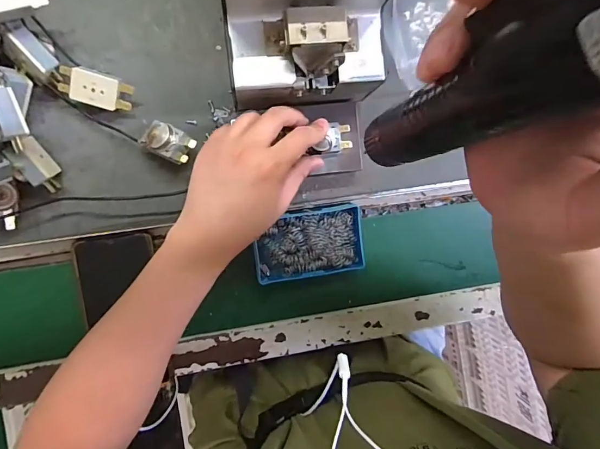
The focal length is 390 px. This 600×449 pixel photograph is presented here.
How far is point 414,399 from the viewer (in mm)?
387

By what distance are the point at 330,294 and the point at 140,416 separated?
0.719 ft

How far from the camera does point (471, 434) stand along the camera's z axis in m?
0.333

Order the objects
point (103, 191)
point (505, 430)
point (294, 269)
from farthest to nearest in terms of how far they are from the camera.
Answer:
point (294, 269) > point (103, 191) > point (505, 430)

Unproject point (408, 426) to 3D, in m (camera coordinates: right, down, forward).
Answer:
(0.097, 0.181, 0.353)

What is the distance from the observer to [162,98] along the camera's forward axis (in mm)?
378

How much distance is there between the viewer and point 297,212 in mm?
407

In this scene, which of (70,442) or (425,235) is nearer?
(70,442)

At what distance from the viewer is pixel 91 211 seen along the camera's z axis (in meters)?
0.372

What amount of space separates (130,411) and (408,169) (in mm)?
330

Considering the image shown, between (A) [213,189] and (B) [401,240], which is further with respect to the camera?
(B) [401,240]

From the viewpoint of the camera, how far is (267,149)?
31.3cm

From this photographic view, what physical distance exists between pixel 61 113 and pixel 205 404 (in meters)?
0.386

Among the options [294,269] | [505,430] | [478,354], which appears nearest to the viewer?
[505,430]

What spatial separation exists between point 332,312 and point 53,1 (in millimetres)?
405

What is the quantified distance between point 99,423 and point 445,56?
34.5 centimetres

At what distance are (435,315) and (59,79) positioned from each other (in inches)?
17.89

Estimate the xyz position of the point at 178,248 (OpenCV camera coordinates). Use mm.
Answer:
(-96, 19, 310)

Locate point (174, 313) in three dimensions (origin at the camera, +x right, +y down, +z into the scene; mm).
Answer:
(-102, 73, 322)

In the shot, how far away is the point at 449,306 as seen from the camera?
46.6cm

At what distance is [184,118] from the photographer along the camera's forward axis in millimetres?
379

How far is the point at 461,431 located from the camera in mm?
339

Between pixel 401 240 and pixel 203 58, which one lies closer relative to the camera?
pixel 203 58
